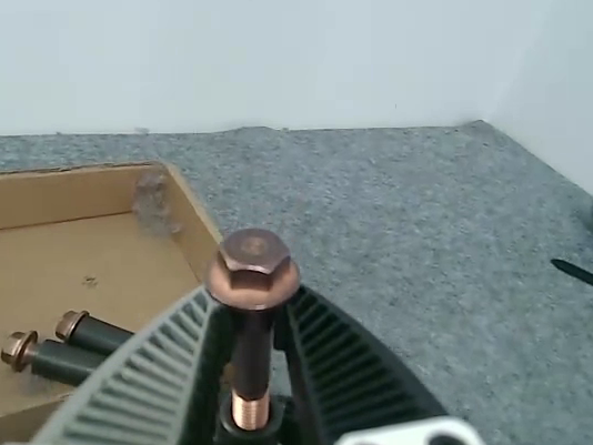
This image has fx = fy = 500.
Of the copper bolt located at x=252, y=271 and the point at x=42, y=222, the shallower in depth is the copper bolt located at x=252, y=271.
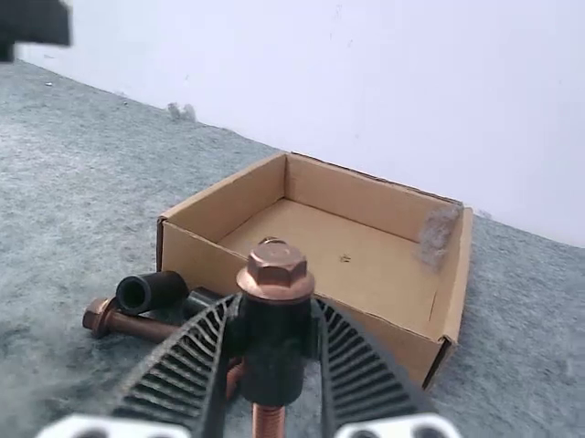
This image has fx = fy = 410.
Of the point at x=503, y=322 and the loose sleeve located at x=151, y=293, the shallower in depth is the loose sleeve located at x=151, y=293.
